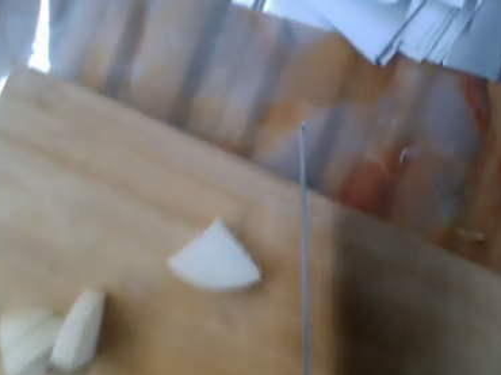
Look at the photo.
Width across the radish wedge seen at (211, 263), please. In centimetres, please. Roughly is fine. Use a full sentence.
The true width of the radish wedge seen at (211, 263) is 3 centimetres.

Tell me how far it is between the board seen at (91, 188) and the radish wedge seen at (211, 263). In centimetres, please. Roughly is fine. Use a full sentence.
The distance of the board seen at (91, 188) from the radish wedge seen at (211, 263) is about 7 centimetres.

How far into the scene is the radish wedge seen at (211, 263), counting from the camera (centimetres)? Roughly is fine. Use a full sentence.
Measured from the camera, the radish wedge seen at (211, 263) is 30 centimetres away.

